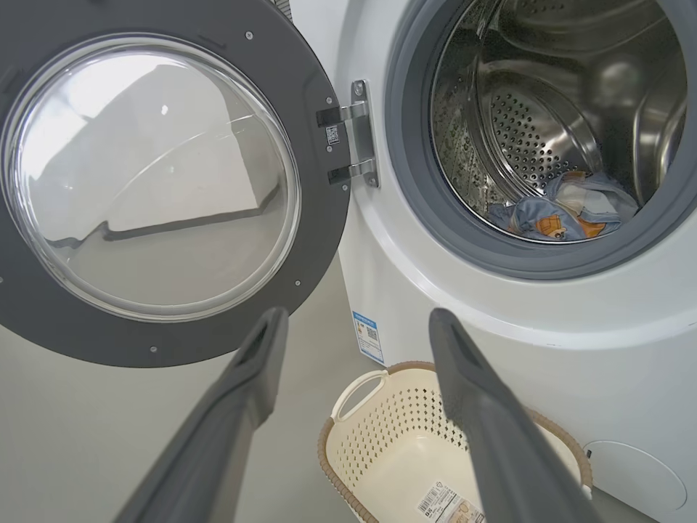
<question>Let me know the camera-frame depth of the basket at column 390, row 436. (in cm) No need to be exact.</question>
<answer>55cm</answer>
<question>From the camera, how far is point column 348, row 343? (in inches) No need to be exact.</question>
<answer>31in</answer>
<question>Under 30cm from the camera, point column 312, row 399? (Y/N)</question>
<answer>N</answer>
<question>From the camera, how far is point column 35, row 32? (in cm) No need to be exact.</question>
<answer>29cm</answer>
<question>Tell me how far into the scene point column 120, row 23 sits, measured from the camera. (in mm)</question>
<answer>313mm</answer>
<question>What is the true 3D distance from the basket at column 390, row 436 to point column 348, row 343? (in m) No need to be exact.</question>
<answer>0.27m</answer>
